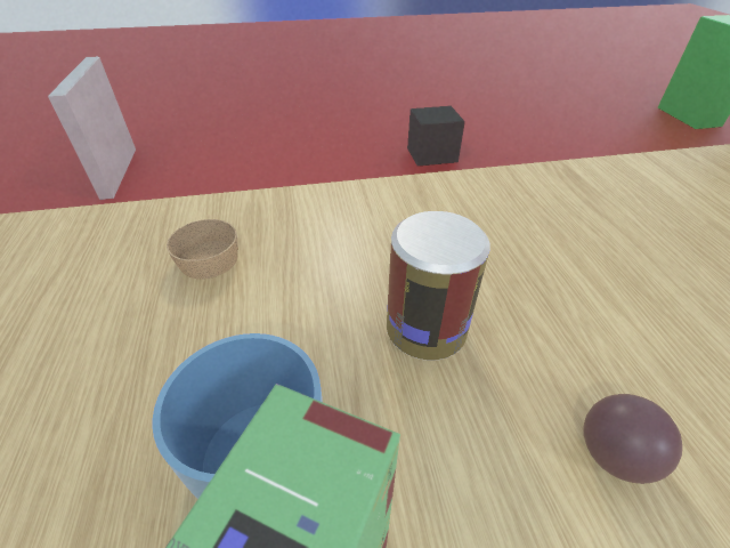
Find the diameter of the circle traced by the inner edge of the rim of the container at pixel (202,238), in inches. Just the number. 3
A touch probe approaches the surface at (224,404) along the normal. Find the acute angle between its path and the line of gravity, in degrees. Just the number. 85
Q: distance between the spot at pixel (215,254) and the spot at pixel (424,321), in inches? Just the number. 10
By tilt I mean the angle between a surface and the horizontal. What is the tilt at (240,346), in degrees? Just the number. 90
